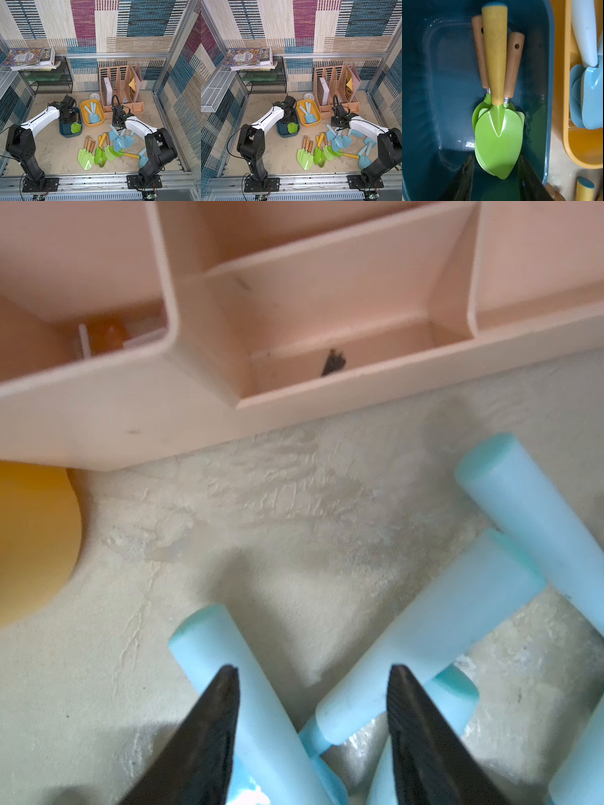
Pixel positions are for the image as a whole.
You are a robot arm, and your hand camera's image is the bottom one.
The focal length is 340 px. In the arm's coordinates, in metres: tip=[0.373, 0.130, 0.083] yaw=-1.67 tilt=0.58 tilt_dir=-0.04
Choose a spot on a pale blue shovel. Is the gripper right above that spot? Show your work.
Pale blue shovel: pixel (253, 723)
Going straight down, the gripper lands at: (320, 632)
Error right in the picture ≈ -0.024 m
Error up in the picture ≈ -0.027 m
Picture right, in the arm's axes = (cos(yaw), sin(yaw)) = (cos(-1.67), sin(-1.67)) = (-0.099, -0.995)
Picture up, in the arm's axes = (-sin(yaw), cos(yaw)) = (0.995, -0.099)
Move = error right × picture right + error up × picture up = -0.024 × (-0.099, -0.995) + (-0.027) × (0.995, -0.099) = (-0.024, 0.027) m
Target = tip + move = (0.373, 0.130) + (-0.024, 0.027) = (0.349, 0.157) m
Length of the move = √((-0.024)² + 0.027²) = 0.036 m
Lined up (within 0.02 m)? 0.036 ≥ 0.02, so no
